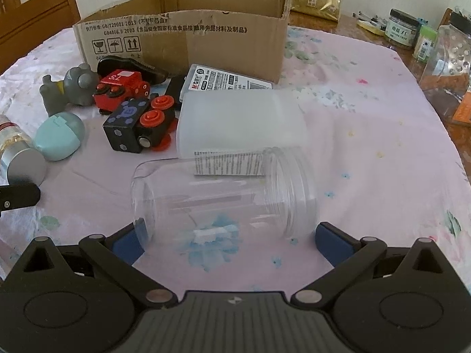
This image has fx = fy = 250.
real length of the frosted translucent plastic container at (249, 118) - 8cm
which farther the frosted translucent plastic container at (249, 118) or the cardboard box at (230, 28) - The cardboard box
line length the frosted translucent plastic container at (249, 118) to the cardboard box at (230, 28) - 11cm
